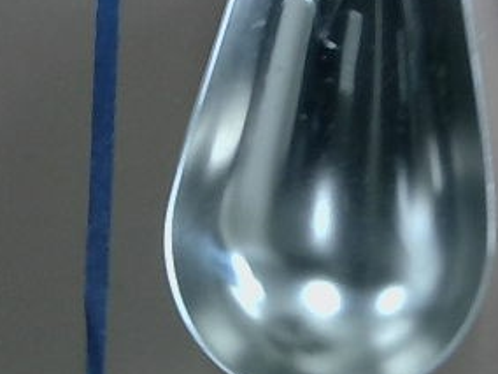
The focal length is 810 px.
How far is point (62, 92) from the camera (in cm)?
30.9
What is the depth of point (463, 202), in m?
0.26
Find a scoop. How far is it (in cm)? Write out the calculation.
Location: (328, 229)
Edges: (165, 231), (493, 231)
Size in pixels = 493 - 165 = 328 px
Real size ≈ 10.5 cm
Distance from the camera = focal length * real size / size in pixels = 810 * 10.5 / 328 = 25.9 cm
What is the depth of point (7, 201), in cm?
31.7
